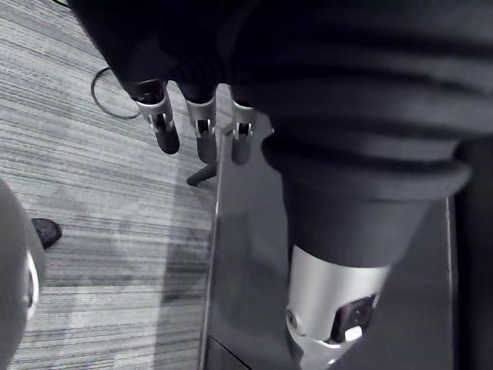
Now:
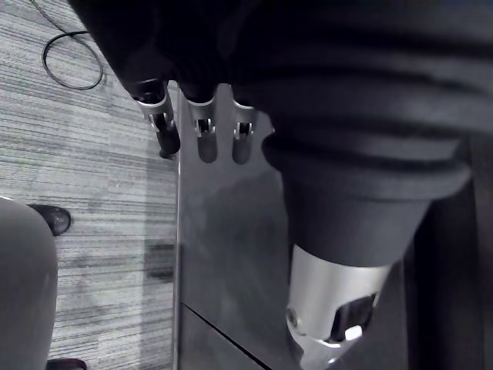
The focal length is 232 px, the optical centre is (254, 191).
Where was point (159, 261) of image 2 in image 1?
[178, 284]
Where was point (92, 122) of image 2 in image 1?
[130, 148]
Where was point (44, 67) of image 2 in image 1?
[92, 95]
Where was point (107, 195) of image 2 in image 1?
[136, 217]
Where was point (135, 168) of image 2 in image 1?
[164, 193]
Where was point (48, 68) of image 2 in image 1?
[96, 96]
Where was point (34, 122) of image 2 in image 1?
[78, 145]
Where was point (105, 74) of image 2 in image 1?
hidden
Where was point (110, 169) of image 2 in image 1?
[142, 194]
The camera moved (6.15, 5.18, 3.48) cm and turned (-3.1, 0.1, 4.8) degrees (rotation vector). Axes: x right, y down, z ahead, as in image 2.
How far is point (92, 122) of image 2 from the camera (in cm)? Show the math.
In image 1: (130, 148)
Lens distortion: small
Corrected for the turn = (130, 148) rotated by (3.1, -0.1, -4.8) degrees = (124, 146)
Shift in x = 124 - 92 = 32 px
Pixels from centre = 124 - 254 = -130 px
Depth = (focal length * move right - pixels from centre * move ahead) / shift = (232 * 6.15 - (-130) * 3.48) / 32 = (1426.8 - (-452.4)) / 32 = 1879.2 / 32 = 58.7 cm
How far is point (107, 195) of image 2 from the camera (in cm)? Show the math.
In image 1: (136, 217)
Lens distortion: small
Corrected for the turn = (136, 217) rotated by (3.1, -0.1, -4.8) degrees = (138, 214)
Shift in x = 138 - 107 = 31 px
Pixels from centre = 138 - 254 = -116 px
Depth = (focal length * move right - pixels from centre * move ahead) / shift = (232 * 6.15 - (-116) * 3.48) / 31 = (1426.8 - (-403.68)) / 31 = 1830.48 / 31 = 59.0 cm
